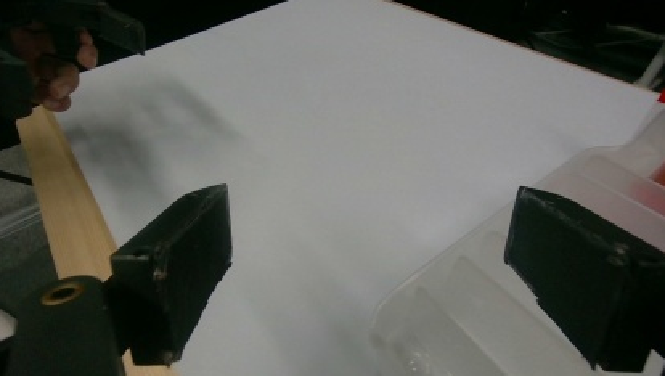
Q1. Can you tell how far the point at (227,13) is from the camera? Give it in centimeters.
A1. About 67.0 centimeters

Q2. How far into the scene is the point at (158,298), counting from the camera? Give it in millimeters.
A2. About 61 millimeters

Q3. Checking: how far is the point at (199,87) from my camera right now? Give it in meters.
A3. About 0.434 meters

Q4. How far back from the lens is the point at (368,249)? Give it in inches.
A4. About 10.3 inches

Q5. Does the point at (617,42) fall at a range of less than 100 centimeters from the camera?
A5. No

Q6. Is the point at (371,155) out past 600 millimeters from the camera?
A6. No

